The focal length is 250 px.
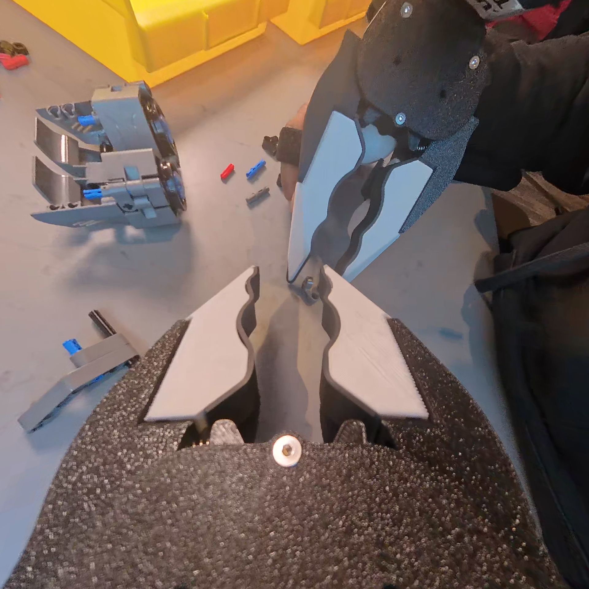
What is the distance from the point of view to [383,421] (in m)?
0.062

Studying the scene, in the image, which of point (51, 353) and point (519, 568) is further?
point (51, 353)

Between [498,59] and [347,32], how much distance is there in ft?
0.692

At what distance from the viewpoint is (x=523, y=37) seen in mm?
657

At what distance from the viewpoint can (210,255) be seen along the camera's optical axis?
0.560ft

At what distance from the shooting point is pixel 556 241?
220 millimetres

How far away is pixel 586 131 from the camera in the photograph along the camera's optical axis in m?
0.252

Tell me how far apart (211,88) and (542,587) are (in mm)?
327

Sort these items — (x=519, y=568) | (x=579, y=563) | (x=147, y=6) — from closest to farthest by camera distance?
(x=519, y=568) → (x=579, y=563) → (x=147, y=6)

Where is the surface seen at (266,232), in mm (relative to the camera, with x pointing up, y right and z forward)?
(48, -22, 191)

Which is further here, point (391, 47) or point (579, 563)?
point (579, 563)

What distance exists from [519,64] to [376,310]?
12.39 inches

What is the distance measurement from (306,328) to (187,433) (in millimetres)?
119

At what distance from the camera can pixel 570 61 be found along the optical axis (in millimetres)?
233

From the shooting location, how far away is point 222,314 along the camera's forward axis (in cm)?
9.7

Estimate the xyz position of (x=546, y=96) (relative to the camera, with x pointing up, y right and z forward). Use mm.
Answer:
(196, 249, 244)

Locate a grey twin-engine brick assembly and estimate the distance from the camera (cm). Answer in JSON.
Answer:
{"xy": [108, 159], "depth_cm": 12.5}

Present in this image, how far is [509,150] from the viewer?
285 mm
